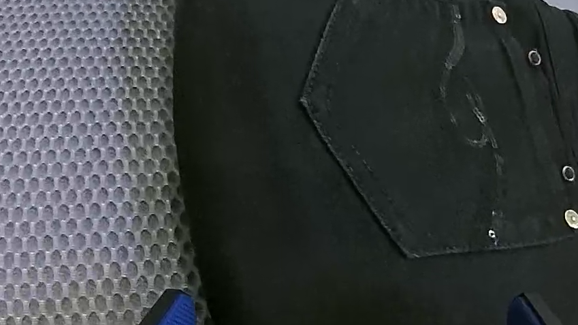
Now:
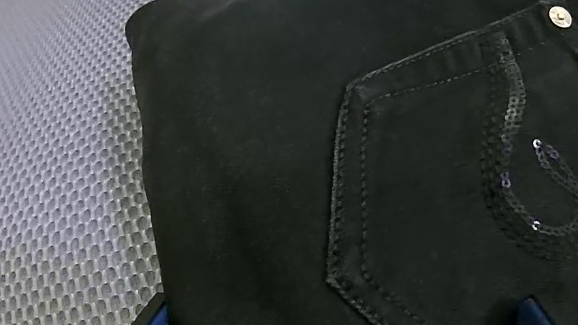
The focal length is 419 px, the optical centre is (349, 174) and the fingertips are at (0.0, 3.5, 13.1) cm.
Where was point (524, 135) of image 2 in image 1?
[458, 72]
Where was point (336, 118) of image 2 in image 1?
[332, 7]
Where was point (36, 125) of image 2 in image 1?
out of view
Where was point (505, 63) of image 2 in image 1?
[454, 24]
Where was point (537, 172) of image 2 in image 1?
[462, 98]
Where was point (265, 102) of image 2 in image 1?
out of view
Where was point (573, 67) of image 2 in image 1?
[497, 48]
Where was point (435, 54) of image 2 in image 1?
out of view
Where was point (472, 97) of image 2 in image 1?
[428, 33]
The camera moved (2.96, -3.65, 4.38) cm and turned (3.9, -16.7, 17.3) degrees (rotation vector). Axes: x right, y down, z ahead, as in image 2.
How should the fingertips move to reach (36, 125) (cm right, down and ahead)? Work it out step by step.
In image 1: out of view, so can't triangulate
Depth by eye ~ 16.4 cm
Right of the camera ~ -15.5 cm
Down from the camera ~ -2.4 cm
Offset = (right, down, depth) - fingertips = (-15.5, -2.4, 16.4) - (0.0, 3.5, 13.1) = (-15.5, -5.9, 3.3) cm
If I closed now, would that point be between the fingertips? no
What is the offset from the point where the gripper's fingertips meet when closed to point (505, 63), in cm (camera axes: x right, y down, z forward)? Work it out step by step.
In image 1: (454, 24)
Lens distortion: too large to triangulate
Depth by eye ~ 13.6 cm
Right of the camera ~ 5.5 cm
Down from the camera ~ -3.9 cm
Offset = (right, down, depth) - fingertips = (5.5, -3.9, 13.6) - (0.0, 3.5, 13.1) = (5.5, -7.4, 0.5) cm
If I closed now, would that point be between the fingertips? no
